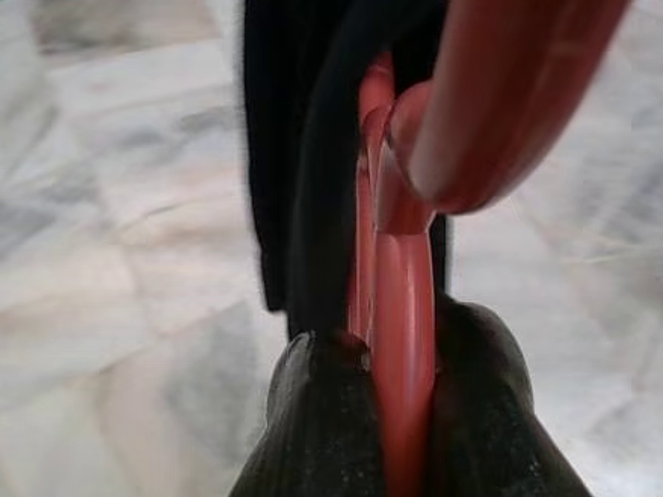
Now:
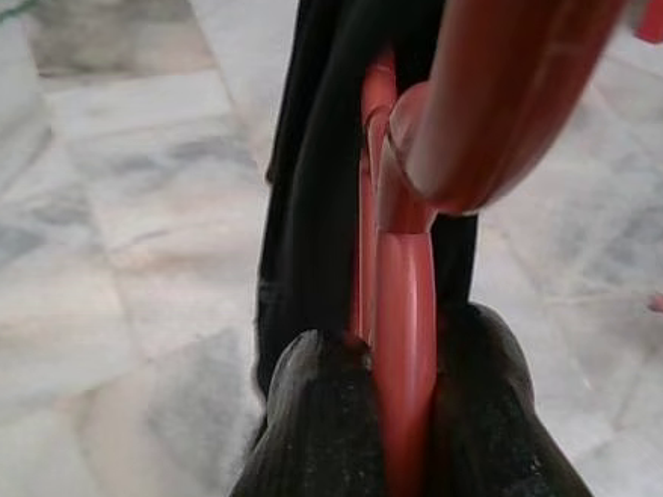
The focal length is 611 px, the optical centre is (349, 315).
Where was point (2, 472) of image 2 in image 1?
[25, 449]
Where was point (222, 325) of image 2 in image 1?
[236, 298]
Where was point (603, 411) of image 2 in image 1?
[623, 372]
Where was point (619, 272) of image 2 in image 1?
[639, 230]
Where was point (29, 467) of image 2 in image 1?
[51, 444]
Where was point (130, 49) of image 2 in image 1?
[131, 20]
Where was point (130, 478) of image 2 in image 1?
[150, 452]
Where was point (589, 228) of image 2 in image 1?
[606, 186]
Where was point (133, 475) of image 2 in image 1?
[153, 449]
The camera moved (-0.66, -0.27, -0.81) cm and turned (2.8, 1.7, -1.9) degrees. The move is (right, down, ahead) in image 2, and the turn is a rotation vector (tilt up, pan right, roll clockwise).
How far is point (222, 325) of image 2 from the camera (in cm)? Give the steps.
Match in image 1: (236, 298)
Lens distortion: small
Without the rotation = (236, 298) rotated by (-2.8, -1.7, 1.9) degrees = (217, 324)
Shift in x = 217 - 222 = -5 px, too small to triangulate
Estimated depth ≈ 89.7 cm
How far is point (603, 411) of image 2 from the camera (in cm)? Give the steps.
Match in image 1: (623, 372)
Lens distortion: small
Without the rotation = (623, 372) rotated by (-2.8, -1.7, 1.9) degrees = (601, 410)
Shift in x = 601 - 603 = -2 px, too small to triangulate
Estimated depth ≈ 87.5 cm
